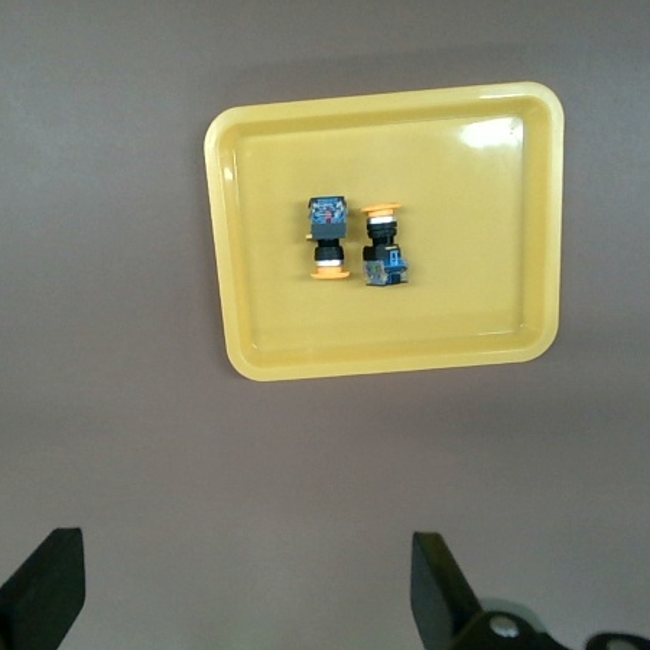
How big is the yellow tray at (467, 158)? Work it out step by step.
Physical size ≈ 33.0 cm
Edge pixels: (215, 246), (559, 219)
Size in the image = sqrt((559 - 215)^2 + (246 - 219)^2) = 345 px
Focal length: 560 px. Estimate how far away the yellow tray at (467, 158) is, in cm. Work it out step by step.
Depth = focal length * physical size / size in the image = 560 * 33.0 / 345 = 53.6 cm
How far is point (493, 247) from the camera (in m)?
0.56
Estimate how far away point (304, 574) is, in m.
0.66
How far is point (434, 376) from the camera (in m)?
0.59
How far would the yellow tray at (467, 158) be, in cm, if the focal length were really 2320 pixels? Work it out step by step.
Depth = focal length * physical size / size in the image = 2320 * 33.0 / 345 = 221.9 cm
